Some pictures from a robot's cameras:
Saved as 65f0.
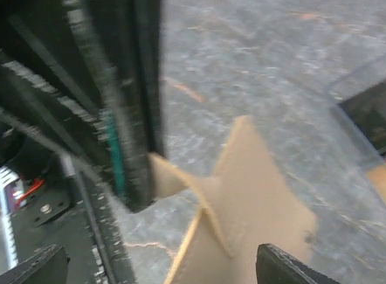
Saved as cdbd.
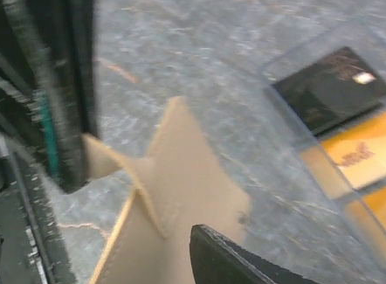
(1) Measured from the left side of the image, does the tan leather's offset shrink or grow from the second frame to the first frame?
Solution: grow
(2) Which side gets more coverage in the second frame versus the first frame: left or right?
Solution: right
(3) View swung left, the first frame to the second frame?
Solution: no
